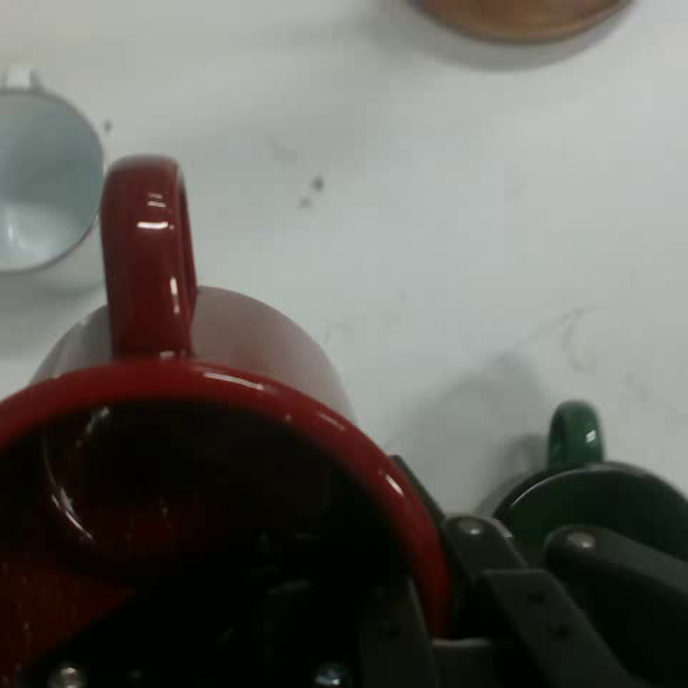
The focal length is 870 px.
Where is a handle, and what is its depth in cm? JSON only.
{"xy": [575, 437], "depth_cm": 36.5}
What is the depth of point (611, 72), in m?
0.430
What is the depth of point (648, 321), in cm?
41.8
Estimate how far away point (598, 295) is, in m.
0.423
